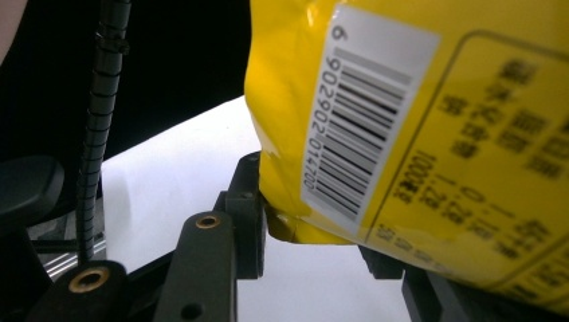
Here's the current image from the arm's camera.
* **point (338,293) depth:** 7.7 inches
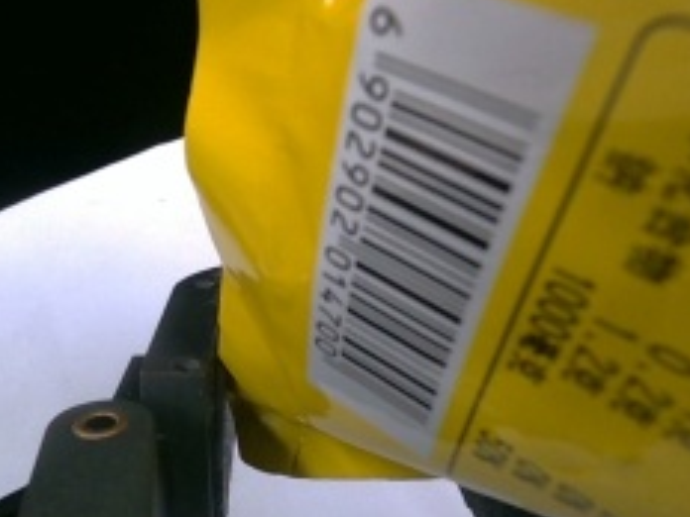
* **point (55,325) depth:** 11.6 inches
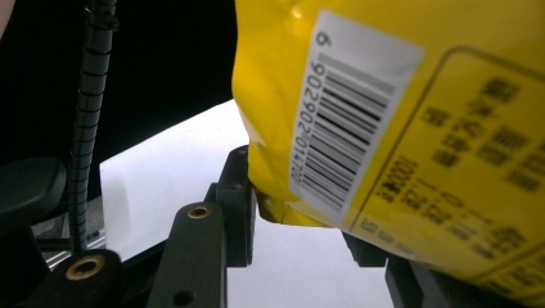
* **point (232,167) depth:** 3.6 inches
